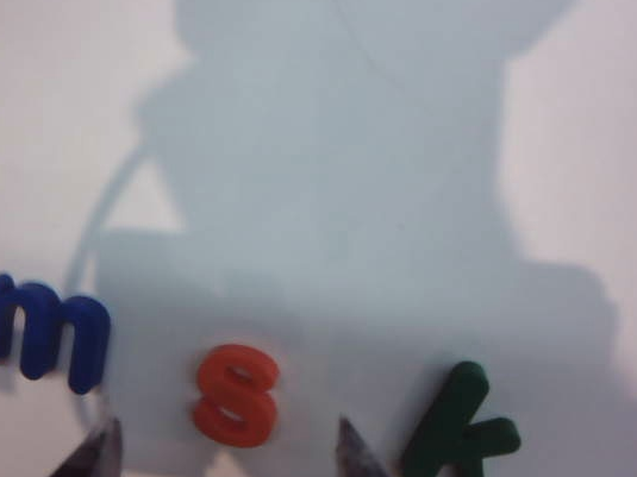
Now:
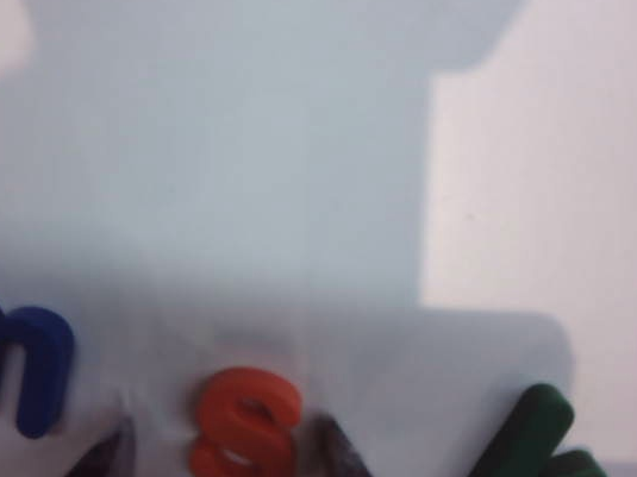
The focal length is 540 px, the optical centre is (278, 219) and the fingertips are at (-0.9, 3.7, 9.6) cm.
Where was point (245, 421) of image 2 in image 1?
[235, 385]
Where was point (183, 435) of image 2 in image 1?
[189, 396]
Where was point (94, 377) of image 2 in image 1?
[127, 351]
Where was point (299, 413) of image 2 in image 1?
[275, 379]
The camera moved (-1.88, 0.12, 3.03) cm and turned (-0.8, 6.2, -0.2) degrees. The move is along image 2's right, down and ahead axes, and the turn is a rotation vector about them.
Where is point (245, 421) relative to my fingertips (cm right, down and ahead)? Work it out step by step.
In image 1: (235, 385)
Lens distortion: small
Without the rotation = (235, 385) rotated by (0.8, -6.2, 0.2) degrees = (175, 379)
Shift in x = 175 − 245 = -70 px
Pixels from centre = 175 − 278 = -103 px
Depth = (focal length × move right − pixels from centre × move ahead) ÷ shift = (540 × (-1.88) − (-103) × 3.03) ÷ (-70) = (-1015.2 − (-312.09)) ÷ (-70) = -703.11 ÷ (-70) = 10.0 cm
Right of the camera = (x − centre x) × depth ÷ focal length = (245 − 278) × 10.0 ÷ 540 = -0.6 cm
Down from the camera = (y − centre y) × depth ÷ focal length = (421 − 219) × 10.0 ÷ 540 = 3.7 cm
From the fingertips = (right, down, depth) − fingertips = (-0.6, 3.7, 10.0) − (-0.9, 3.7, 9.6) = (0.3, 0.0, 0.4) cm
Is that point where the fingertips would close? yes
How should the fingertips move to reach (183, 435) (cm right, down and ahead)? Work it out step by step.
In image 1: (189, 396)
Lens distortion: small
Without the rotation = (189, 396) rotated by (0.8, -6.2, 0.2) degrees = (128, 391)
Shift in x = 128 − 183 = -55 px
Pixels from centre = 128 − 278 = -150 px
Depth = (focal length × move right − pixels from centre × move ahead) ÷ shift = (540 × (-1.88) − (-150) × 3.03) ÷ (-55) = (-1015.2 − (-454.5)) ÷ (-55) = -560.7 ÷ (-55) = 10.2 cm
Right of the camera = (x − centre x) × depth ÷ focal length = (183 − 278) × 10.2 ÷ 540 = -1.8 cm
Down from the camera = (y − centre y) × depth ÷ focal length = (435 − 219) × 10.2 ÷ 540 = 4.1 cm
From the fingertips = (right, down, depth) − fingertips = (-1.8, 4.1, 10.2) − (-0.9, 3.7, 9.6) = (-0.9, 0.4, 0.6) cm
Is that point where the fingertips would close? yes
